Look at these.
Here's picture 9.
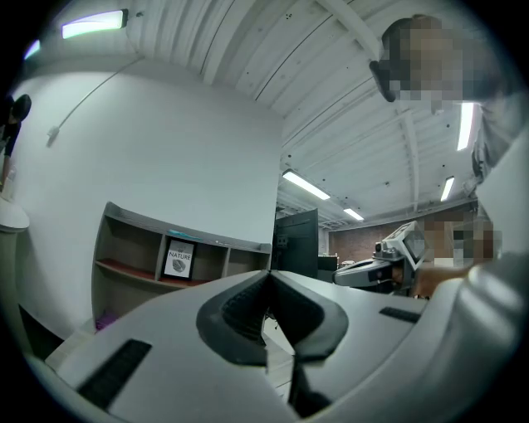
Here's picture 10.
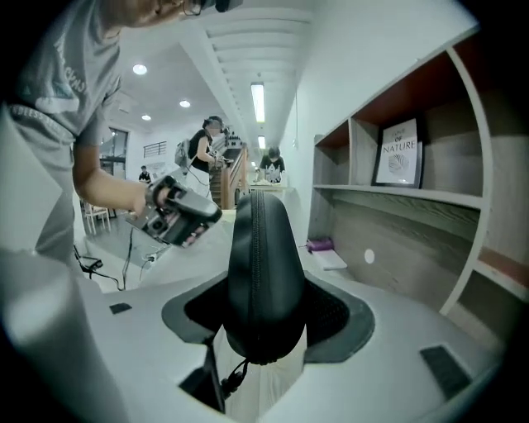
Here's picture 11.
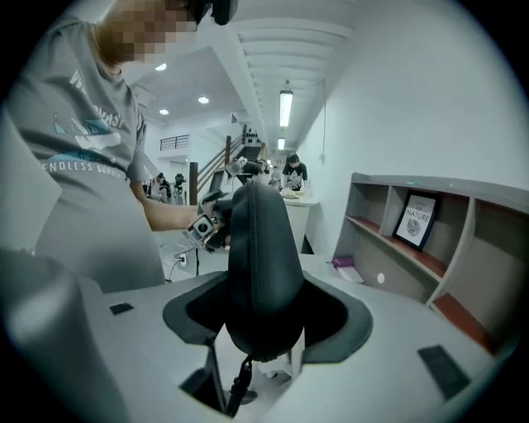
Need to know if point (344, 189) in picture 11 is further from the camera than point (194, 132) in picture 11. No.
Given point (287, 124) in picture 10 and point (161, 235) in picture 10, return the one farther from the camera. Point (287, 124) in picture 10.
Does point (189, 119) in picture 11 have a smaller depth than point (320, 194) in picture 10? No.
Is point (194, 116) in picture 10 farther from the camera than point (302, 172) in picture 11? Yes.
